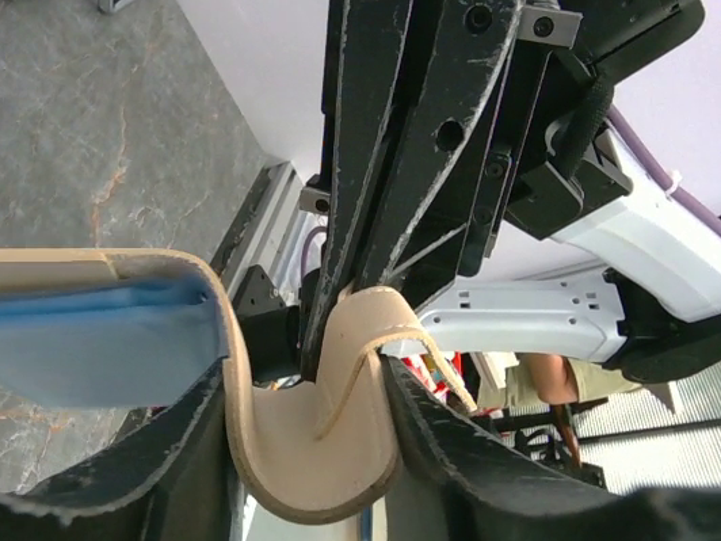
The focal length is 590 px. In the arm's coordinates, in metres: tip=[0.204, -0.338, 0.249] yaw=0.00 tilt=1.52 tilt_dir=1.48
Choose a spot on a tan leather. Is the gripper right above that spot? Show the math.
Tan leather: pixel (311, 431)
Going straight down, the gripper lands at: (310, 367)
Gap right in the image ≈ -0.006 m
Gap up in the image ≈ -0.020 m
Image right, in the arm's axes = (cos(yaw), sin(yaw)) = (cos(0.00), sin(0.00)) = (1.000, 0.000)
Image up, in the arm's axes = (-sin(yaw), cos(yaw)) = (0.000, 1.000)
Move = gap right × image right + gap up × image up = -0.006 × (1.000, 0.000) + (-0.020) × (0.000, 1.000) = (-0.006, -0.020) m
Goal = tip + move = (0.204, -0.338) + (-0.006, -0.020) = (0.198, -0.358) m
Distance to move = √((-0.006)² + (-0.020)²) = 0.021 m
Lined up (within 0.02 m)? 0.021 ≥ 0.02, so no
